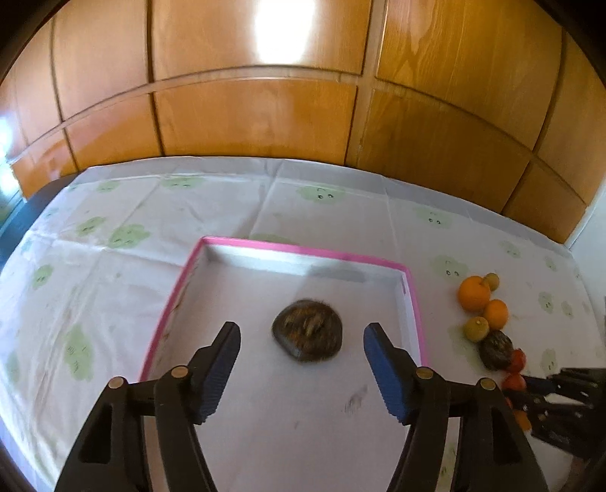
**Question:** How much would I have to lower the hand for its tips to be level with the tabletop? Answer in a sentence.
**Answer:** The tips are 0.047 metres up.

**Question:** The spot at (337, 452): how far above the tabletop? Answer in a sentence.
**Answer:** Its height is 0.000 metres.

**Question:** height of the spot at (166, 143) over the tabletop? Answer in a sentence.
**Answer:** Its height is 0.024 metres.

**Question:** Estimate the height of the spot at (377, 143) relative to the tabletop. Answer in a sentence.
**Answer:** Its height is 0.052 metres.

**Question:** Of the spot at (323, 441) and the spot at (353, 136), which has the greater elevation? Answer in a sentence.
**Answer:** It's the spot at (353, 136).

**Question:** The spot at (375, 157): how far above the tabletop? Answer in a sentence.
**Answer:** It's 0.024 metres up.

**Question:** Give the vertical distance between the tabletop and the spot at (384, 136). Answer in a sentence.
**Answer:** Its height is 0.068 metres.

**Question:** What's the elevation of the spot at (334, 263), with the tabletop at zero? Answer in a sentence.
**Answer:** It's 0.018 metres up.

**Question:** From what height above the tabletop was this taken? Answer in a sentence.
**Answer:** It's 0.169 metres up.

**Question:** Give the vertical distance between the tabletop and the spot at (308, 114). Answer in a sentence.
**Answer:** Its height is 0.081 metres.

